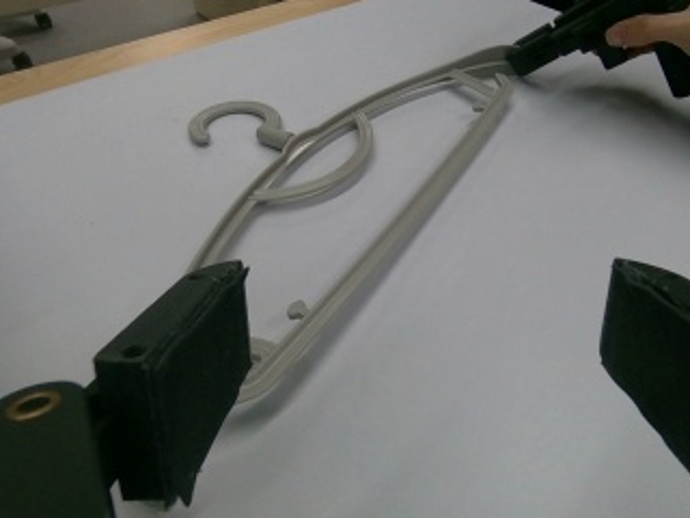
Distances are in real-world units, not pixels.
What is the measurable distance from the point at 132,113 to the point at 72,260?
0.480ft

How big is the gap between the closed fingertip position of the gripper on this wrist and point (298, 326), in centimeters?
11.7

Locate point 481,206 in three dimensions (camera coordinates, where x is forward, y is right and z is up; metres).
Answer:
(0.290, 0.087, 0.033)

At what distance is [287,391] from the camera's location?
0.205 metres

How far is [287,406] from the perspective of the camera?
20.0cm

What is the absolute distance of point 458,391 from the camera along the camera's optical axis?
0.671 ft

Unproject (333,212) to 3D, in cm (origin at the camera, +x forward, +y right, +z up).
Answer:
(28.3, -0.7, 2.8)

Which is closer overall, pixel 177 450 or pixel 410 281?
pixel 177 450

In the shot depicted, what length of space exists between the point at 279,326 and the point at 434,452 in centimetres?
9.1

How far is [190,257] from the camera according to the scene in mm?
257

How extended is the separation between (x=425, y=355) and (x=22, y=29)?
2.142 m

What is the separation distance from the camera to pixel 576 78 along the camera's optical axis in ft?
1.348

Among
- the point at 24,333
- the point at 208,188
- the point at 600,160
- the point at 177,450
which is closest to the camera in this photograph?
the point at 177,450

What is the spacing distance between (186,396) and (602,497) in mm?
176

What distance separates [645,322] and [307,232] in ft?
0.683

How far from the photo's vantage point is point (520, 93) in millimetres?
388

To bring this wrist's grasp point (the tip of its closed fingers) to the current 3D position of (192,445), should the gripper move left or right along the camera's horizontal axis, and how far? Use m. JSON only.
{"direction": "left", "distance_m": 0.042}

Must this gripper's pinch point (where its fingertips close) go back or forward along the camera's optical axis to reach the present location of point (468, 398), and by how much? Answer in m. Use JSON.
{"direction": "forward", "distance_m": 0.091}

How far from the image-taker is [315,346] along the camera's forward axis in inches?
8.68

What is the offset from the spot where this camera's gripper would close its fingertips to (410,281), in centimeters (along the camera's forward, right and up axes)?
(13.6, 1.7, -0.6)

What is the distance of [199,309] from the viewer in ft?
0.260

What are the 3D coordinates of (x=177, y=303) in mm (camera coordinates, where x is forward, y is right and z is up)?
(81, -28, -7)

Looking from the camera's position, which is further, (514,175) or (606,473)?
(514,175)

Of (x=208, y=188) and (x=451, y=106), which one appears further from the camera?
(x=451, y=106)

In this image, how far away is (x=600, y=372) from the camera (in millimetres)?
211

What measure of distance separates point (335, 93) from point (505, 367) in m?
0.262

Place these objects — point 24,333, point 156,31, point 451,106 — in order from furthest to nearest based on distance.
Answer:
point 156,31 > point 451,106 > point 24,333
